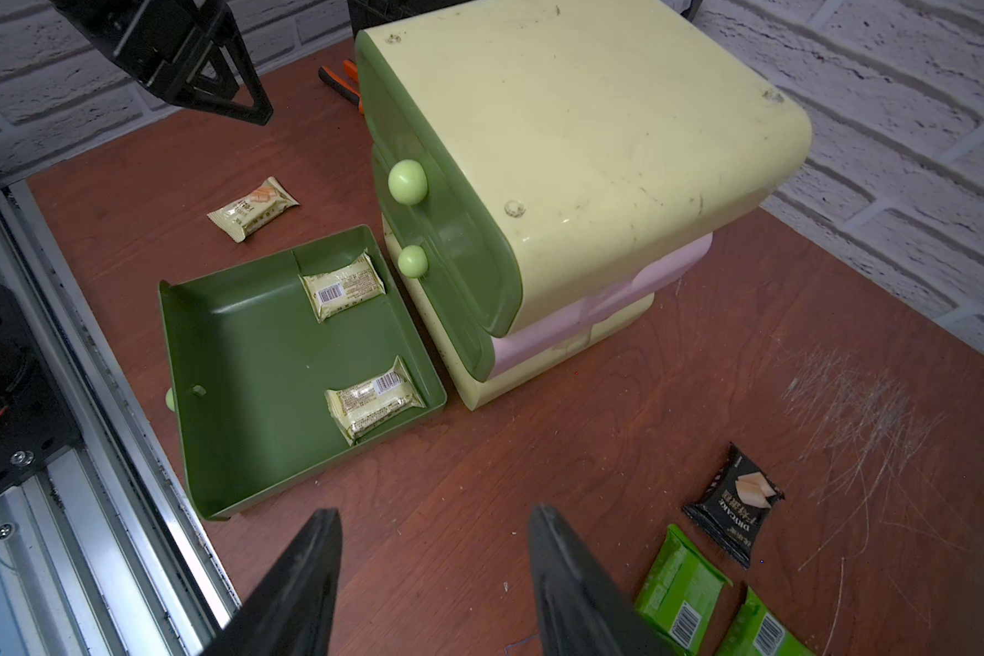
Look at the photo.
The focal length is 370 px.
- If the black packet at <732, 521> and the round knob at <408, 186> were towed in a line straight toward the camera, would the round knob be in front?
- yes
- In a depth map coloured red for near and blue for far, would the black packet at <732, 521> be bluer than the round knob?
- yes
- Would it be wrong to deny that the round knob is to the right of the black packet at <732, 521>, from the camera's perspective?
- no
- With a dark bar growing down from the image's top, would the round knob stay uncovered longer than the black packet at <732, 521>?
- no
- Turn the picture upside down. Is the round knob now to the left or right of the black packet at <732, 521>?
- right
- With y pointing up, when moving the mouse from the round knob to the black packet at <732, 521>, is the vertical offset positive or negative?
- negative
